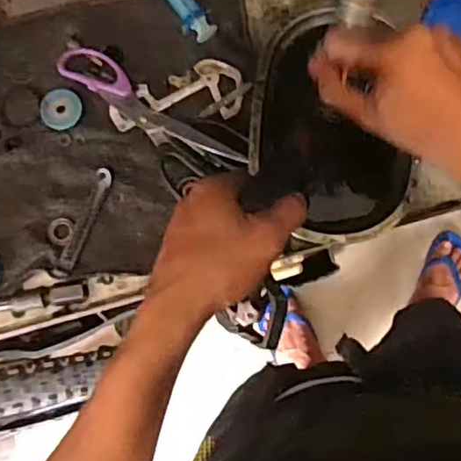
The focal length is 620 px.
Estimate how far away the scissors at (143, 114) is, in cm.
56.6
